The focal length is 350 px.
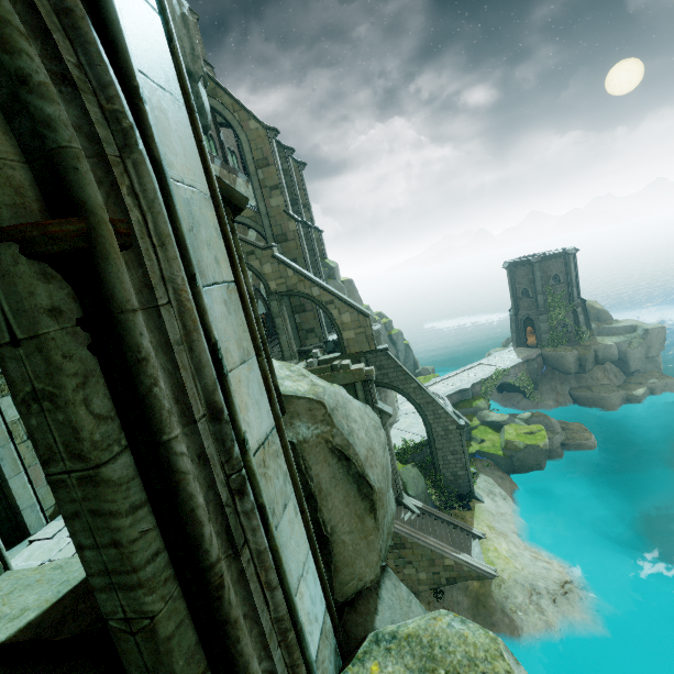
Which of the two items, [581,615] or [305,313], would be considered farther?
[305,313]

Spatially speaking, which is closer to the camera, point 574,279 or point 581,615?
point 581,615

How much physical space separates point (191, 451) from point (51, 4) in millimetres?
1832

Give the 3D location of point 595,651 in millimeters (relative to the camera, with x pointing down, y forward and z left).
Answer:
(13574, 15235, -11126)

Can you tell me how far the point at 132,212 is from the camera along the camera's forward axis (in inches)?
58.7

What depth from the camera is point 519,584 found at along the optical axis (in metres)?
17.5

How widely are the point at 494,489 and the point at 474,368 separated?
15041mm

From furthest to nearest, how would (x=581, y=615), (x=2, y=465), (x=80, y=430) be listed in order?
(x=581, y=615) > (x=2, y=465) > (x=80, y=430)

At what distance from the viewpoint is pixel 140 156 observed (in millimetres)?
1512

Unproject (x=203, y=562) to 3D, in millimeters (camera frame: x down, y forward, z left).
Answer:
(1020, 1568, 604)

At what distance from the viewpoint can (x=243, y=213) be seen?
2623 centimetres

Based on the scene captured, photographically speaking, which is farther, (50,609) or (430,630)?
(50,609)

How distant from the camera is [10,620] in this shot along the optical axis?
331 cm

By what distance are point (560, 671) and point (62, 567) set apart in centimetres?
1999

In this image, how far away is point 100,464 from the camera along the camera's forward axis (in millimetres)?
1376

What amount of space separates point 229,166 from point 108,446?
3271cm

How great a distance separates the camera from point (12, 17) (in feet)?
3.77

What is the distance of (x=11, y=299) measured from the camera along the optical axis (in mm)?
1258

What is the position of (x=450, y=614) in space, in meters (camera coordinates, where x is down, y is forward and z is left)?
(2.13, 2.70, -0.87)

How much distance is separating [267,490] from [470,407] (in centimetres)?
3267

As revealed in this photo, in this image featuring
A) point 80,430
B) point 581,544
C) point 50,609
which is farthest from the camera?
point 581,544

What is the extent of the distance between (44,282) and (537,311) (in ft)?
142

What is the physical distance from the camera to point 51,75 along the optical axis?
130 cm
